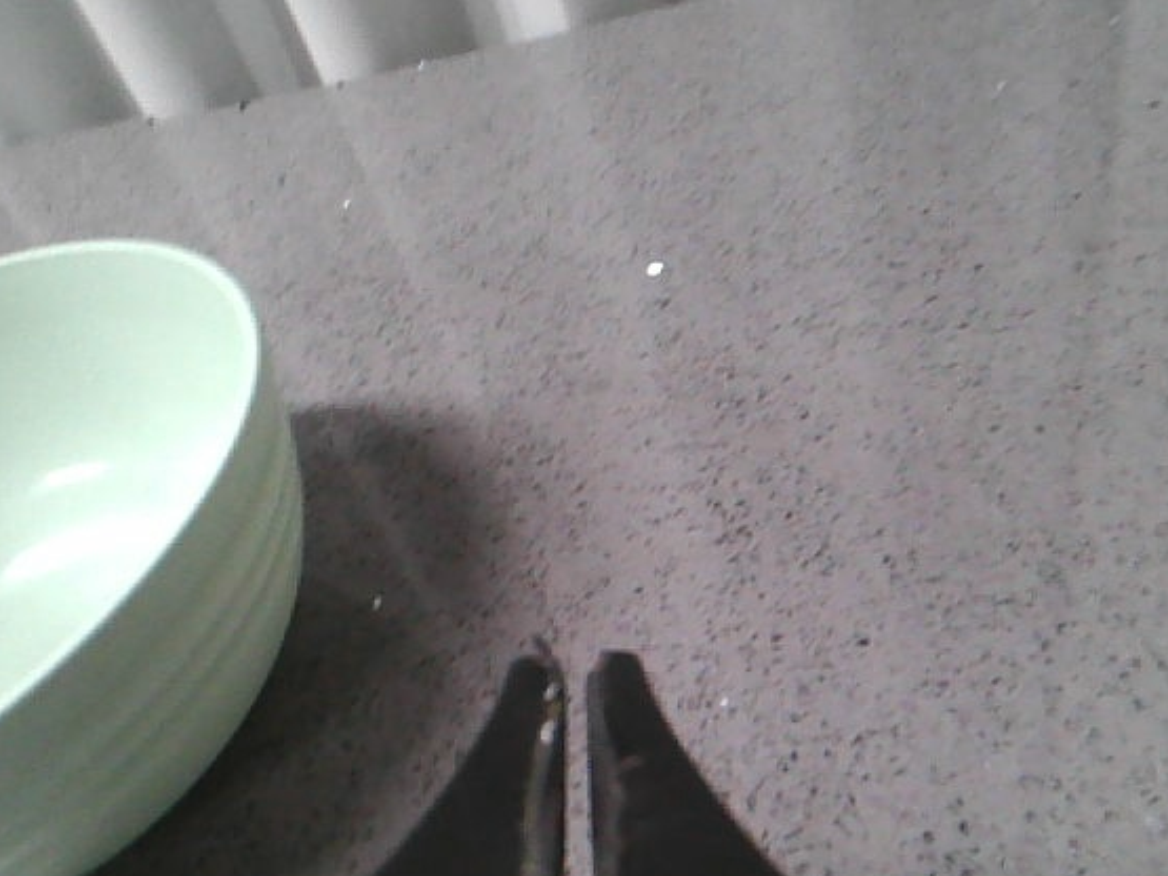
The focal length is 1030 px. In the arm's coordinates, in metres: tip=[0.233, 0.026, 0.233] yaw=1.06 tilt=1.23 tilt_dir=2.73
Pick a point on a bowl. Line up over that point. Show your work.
Bowl: pixel (93, 485)
Where the gripper would land: below the image
Offset right in the image: about -0.175 m
Offset up in the image: about 0.175 m
Image right, in the arm's axes = (cos(yaw), sin(yaw)) = (cos(1.06), sin(1.06)) = (0.489, 0.872)
Image up, in the arm's axes = (-sin(yaw), cos(yaw)) = (-0.872, 0.489)
Move = offset right * image right + offset up * image up = -0.175 * (0.489, 0.872) + 0.175 * (-0.872, 0.489) = (-0.238, -0.067) m
Goal = tip + move = (0.233, 0.026) + (-0.238, -0.067) = (-0.005, -0.041) m
Length of the move = sqrt((-0.238)^2 + (-0.067)^2) = 0.247 m
Lined up to begin with (within 0.02 m)? 0.247 >= 0.02, so no
